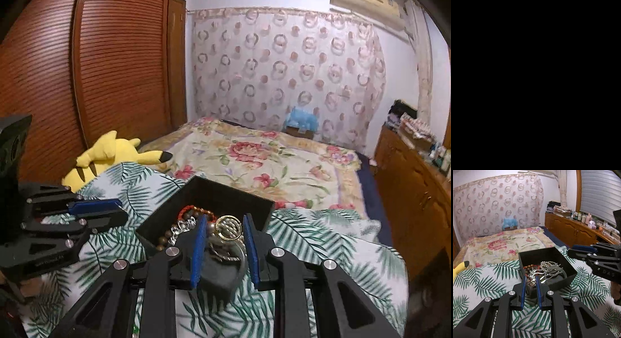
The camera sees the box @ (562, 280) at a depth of 0.17 m.
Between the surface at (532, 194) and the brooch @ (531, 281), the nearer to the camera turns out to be the brooch @ (531, 281).
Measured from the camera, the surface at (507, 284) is 0.21 m away.
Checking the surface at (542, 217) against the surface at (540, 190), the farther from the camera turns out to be the surface at (542, 217).
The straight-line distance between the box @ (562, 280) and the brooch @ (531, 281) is 0.08 m.
